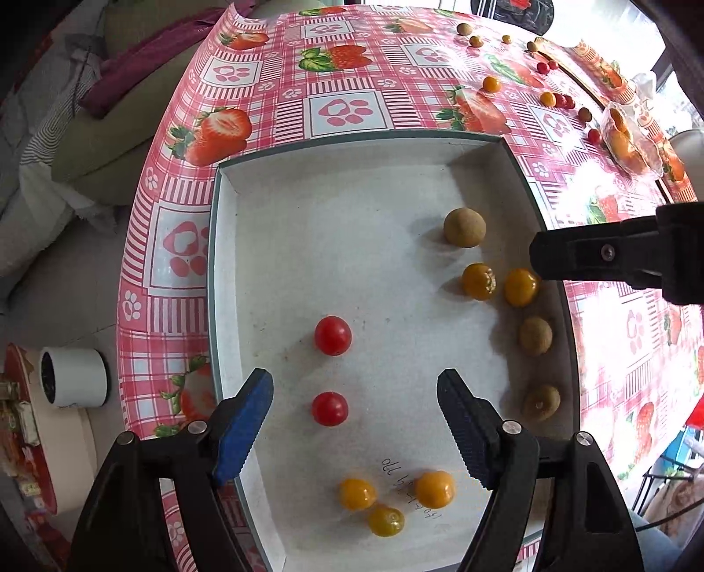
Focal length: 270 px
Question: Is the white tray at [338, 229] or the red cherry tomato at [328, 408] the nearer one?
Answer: Should be the red cherry tomato.

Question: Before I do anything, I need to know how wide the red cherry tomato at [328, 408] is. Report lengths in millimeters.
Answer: About 20 mm.

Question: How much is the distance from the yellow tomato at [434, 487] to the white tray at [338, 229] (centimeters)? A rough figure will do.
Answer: Roughly 17 cm.

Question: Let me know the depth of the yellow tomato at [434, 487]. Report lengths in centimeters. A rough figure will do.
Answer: About 12 cm from the camera.

